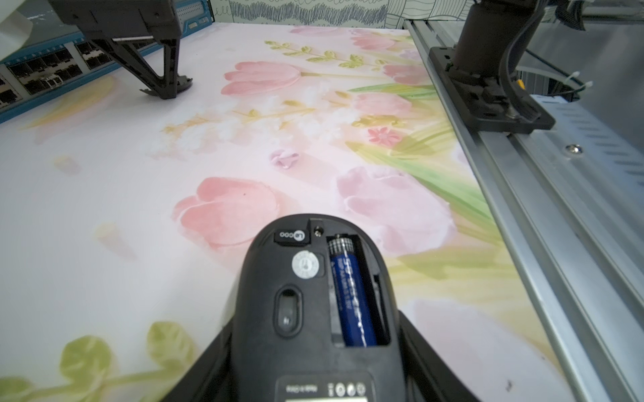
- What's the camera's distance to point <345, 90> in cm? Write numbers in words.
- twenty-six centimetres
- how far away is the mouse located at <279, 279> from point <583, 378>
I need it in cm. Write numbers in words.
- twelve centimetres
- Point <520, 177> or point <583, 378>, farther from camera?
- point <520, 177>
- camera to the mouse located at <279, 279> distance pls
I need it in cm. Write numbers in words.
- eight centimetres
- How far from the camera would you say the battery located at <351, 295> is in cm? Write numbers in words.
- seven centimetres
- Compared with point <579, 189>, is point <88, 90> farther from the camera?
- yep
